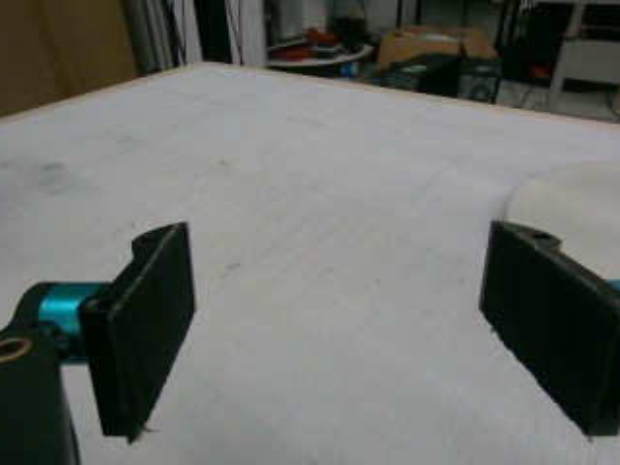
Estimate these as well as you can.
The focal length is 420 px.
depth reading for the spot at pixel <535, 150>: 14.2 in.
depth reading for the spot at pixel <572, 353>: 2.9 in.
depth reading for the spot at pixel <425, 417>: 6.5 in.
depth reading for the spot at pixel <479, 417>: 6.5 in.
depth reading for the spot at pixel <55, 181>: 13.7 in.
depth reading for the spot at pixel <62, 266>: 9.9 in.
depth to the spot at pixel <256, 26>: 93.8 in.
